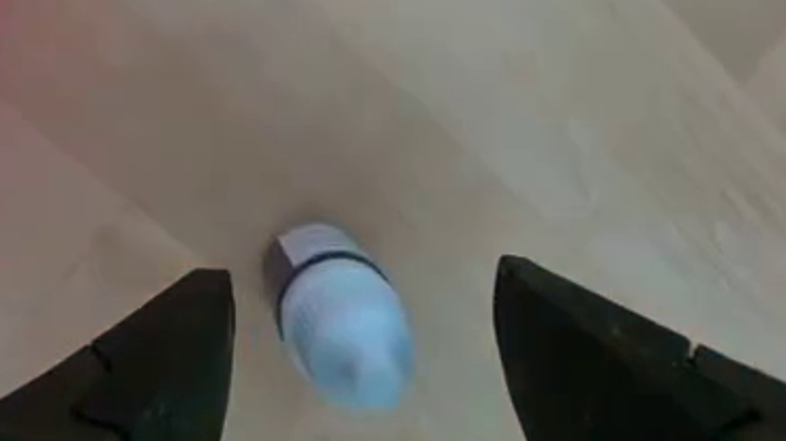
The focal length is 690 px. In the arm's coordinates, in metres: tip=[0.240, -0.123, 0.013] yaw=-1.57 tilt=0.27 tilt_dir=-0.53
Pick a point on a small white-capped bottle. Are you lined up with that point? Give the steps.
Small white-capped bottle: pixel (339, 320)
Spot straight below the gripper: (363, 280)
Error right in the image ≈ -0.005 m
Error up in the image ≈ -0.005 m
Image right, in the arm's axes = (cos(yaw), sin(yaw)) = (cos(-1.57), sin(-1.57)) = (0.001, -1.000)
Image up, in the arm's axes = (-sin(yaw), cos(yaw)) = (1.000, 0.001)
Move = error right * image right + error up * image up = -0.005 * (0.001, -1.000) + (-0.005) * (1.000, 0.001) = (-0.005, 0.005) m
Target = tip + move = (0.240, -0.123) + (-0.005, 0.005) = (0.235, -0.118) m
Distance to move = sqrt((-0.005)^2 + 0.005^2) = 0.007 m
Lined up (within 0.02 m)? 0.007 < 0.02, so yes
